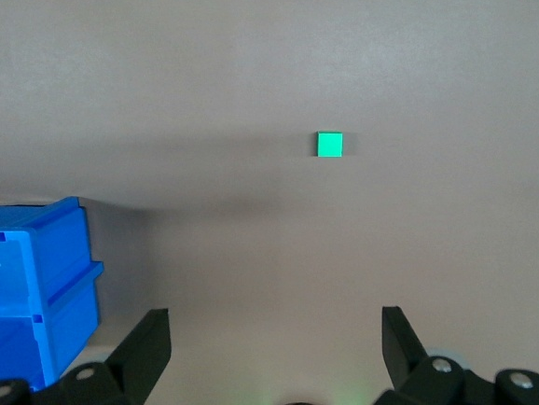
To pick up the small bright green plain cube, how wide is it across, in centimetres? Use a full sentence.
Edge to edge, the small bright green plain cube spans 3.7 cm.
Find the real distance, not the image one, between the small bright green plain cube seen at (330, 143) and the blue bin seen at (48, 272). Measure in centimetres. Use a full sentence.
The small bright green plain cube seen at (330, 143) and the blue bin seen at (48, 272) sit about 43.4 cm from each other.
